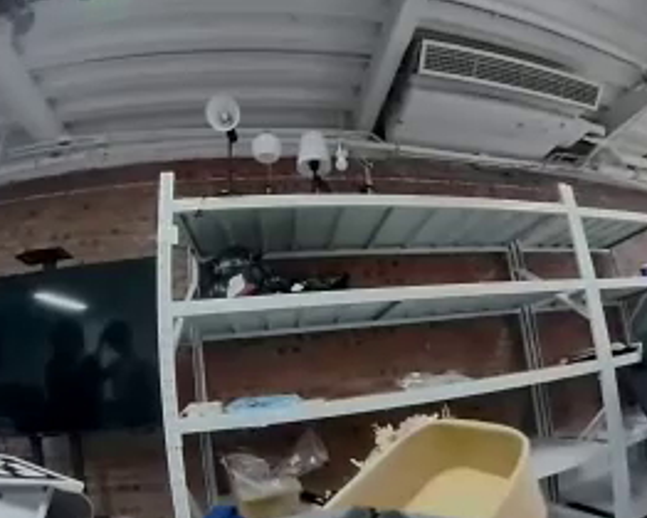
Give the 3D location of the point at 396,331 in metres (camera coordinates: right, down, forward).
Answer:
(0.445, 0.441, 2.231)

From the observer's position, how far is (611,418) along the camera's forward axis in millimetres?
1475

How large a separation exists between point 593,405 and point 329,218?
2.307 metres

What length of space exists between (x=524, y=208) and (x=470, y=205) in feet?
1.105

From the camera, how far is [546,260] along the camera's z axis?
255.9 centimetres

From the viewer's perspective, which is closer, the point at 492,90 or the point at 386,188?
the point at 492,90

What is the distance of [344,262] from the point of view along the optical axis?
2329mm

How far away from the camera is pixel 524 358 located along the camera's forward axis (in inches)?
88.82

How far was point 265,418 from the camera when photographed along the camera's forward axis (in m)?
1.304

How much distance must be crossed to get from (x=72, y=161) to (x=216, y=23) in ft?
4.029

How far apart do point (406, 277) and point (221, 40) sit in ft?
5.964

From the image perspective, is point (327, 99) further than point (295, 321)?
Yes

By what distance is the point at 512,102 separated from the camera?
2.252 m

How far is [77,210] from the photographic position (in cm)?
227.6

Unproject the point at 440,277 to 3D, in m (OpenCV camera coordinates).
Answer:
(0.767, 0.109, 2.385)

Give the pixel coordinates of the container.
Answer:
(440,469)

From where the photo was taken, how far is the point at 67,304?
1593mm

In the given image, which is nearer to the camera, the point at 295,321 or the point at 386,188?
the point at 295,321
